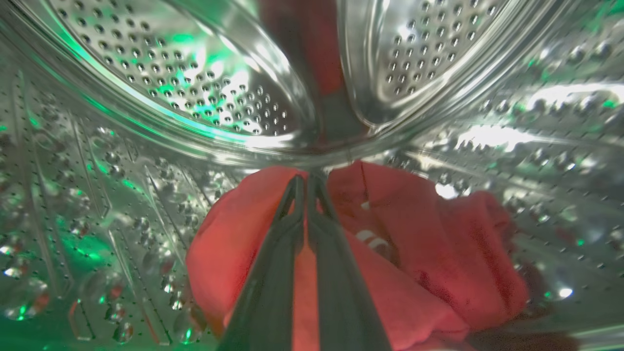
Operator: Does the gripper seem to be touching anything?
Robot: Its fingers reach over the fabric and seem to be at or near it, but a firm grip isn't clear.
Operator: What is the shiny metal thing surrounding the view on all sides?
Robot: The inside of a washer or dryer drum
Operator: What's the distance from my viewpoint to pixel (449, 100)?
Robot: 29.8 cm.
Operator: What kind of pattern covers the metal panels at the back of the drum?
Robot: Rows of small round holes
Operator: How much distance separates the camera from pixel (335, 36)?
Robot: 25.5 cm.
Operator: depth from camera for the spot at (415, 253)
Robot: 15.6 cm.
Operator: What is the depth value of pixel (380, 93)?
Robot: 30.7 cm.
